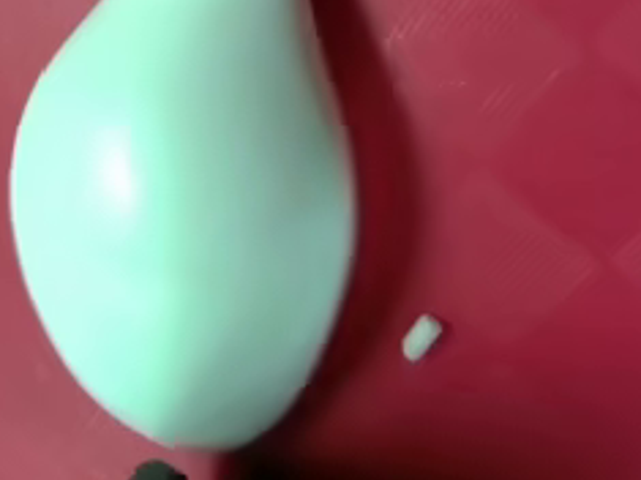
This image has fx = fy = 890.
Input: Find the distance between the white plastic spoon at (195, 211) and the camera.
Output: 0.071 metres
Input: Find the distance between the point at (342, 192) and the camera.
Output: 0.075 metres
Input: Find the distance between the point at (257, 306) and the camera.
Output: 0.075 metres
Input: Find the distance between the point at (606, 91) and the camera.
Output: 0.069 metres
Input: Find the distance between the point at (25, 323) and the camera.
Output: 0.103 metres
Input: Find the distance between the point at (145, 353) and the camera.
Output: 0.077 metres
